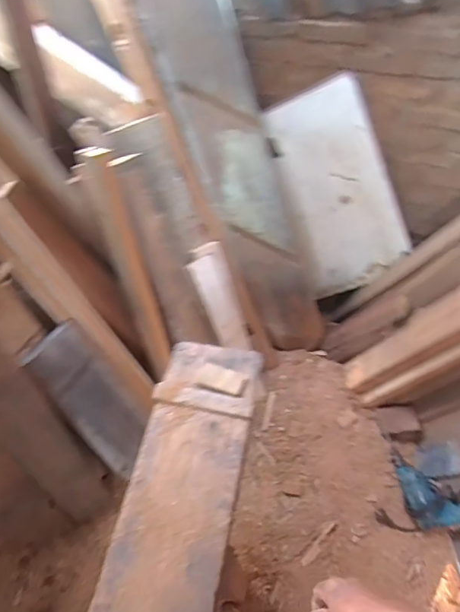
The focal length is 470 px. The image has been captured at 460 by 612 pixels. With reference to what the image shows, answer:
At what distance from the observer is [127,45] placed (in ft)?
3.784

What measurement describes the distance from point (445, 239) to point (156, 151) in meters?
0.845

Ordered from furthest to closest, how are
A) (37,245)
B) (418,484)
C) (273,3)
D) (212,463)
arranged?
(418,484) → (273,3) → (37,245) → (212,463)

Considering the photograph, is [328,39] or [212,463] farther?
[328,39]

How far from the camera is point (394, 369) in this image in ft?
4.689

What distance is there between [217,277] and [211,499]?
67.8cm

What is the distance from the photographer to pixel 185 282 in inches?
50.38

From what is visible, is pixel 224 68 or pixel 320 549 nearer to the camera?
pixel 224 68

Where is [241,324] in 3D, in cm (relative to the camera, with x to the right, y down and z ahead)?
(3.5, 5.5, 142.6)

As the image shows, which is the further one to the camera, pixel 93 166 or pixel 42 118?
pixel 42 118

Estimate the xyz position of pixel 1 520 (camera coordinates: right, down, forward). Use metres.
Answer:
(-0.514, 0.481, 1.058)

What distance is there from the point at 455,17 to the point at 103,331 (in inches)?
42.03

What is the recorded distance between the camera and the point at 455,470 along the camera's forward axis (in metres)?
1.326

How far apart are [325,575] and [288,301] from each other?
760 millimetres

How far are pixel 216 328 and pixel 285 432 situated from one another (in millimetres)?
389

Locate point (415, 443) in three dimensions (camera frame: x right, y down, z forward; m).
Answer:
(0.555, 0.412, 1.406)

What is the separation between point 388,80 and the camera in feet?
4.159

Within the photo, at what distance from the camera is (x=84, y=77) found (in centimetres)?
119.6

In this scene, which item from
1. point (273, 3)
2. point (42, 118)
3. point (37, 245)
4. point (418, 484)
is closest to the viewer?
point (37, 245)

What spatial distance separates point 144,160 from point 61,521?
0.912 metres

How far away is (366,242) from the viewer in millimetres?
1476

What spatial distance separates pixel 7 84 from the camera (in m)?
1.155

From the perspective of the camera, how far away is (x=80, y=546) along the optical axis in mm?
1184
